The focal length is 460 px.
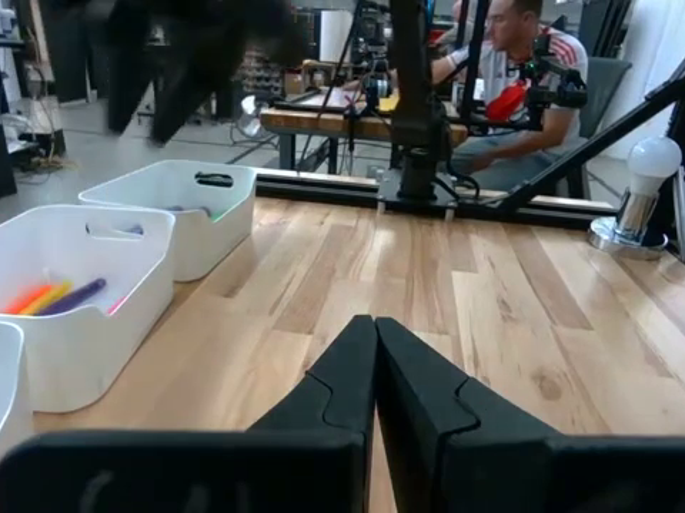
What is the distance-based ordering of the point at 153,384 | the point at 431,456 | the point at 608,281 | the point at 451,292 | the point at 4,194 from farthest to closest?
the point at 4,194
the point at 608,281
the point at 451,292
the point at 153,384
the point at 431,456

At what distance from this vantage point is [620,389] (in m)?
0.366

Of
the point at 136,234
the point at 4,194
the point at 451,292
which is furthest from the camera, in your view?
the point at 4,194

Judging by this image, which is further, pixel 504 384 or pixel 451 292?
pixel 451 292

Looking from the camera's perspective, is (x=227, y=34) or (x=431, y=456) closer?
(x=431, y=456)

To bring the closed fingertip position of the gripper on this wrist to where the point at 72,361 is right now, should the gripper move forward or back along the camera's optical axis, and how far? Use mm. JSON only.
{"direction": "forward", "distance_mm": 183}

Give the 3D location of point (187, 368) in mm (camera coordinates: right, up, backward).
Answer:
(-121, -88, -359)

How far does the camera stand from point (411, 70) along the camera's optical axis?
621 millimetres

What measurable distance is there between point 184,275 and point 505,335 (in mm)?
325

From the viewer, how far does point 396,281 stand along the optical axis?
1.695ft

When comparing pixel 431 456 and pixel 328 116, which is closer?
pixel 431 456

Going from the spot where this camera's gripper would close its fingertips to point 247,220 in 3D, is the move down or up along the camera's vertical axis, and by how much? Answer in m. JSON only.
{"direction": "up", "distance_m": 0.067}

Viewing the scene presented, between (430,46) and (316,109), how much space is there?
1213mm

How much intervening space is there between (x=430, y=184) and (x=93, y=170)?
353.4 cm

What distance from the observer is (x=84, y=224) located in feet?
1.460

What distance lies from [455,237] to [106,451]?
64.6cm

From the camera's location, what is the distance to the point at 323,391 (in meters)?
0.068

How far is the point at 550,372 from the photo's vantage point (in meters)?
0.382

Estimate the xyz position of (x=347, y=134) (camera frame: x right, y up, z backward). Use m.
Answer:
(0.018, 0.458, -1.740)

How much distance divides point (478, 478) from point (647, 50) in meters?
4.254

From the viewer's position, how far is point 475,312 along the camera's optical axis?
0.464 m

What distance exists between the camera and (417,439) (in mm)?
73

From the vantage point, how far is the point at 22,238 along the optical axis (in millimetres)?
409

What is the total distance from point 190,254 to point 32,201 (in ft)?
9.907

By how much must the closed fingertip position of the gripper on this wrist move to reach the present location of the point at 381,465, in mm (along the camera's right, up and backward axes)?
(15, -110, -177)

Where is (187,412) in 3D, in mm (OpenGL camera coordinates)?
(-107, -108, -318)

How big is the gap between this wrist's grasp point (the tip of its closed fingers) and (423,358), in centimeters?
2.8
